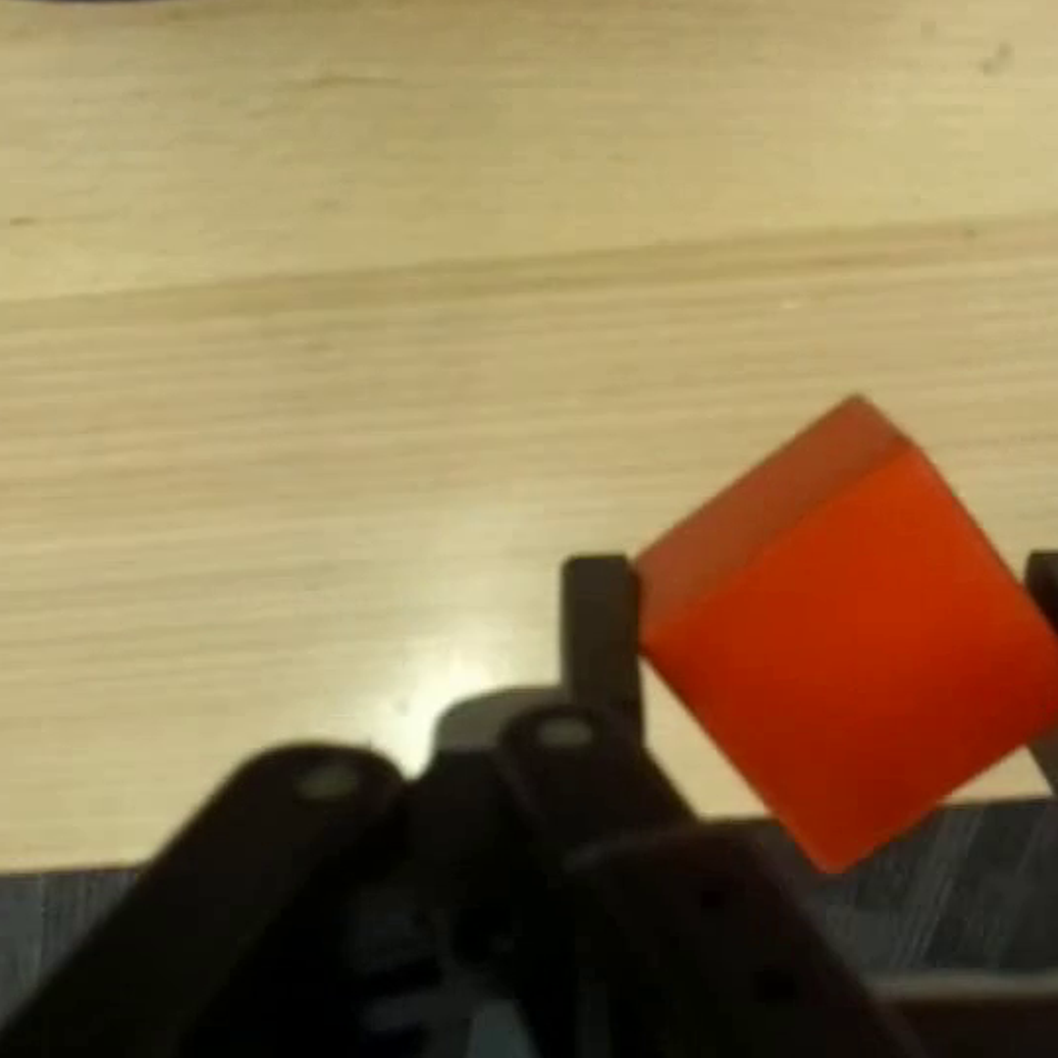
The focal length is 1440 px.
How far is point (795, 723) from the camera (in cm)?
14.8
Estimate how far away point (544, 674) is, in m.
0.313
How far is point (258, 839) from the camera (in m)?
0.107
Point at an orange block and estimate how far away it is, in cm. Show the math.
Pixel: (843, 633)
Edges: (713, 737), (985, 536)
Size in the image = √((985 - 713)² + (737 - 536)²) = 338 px
True size ≈ 3.4 cm
Distance = focal length × true size / size in the image = 1440 × 3.4 / 338 = 14.5 cm
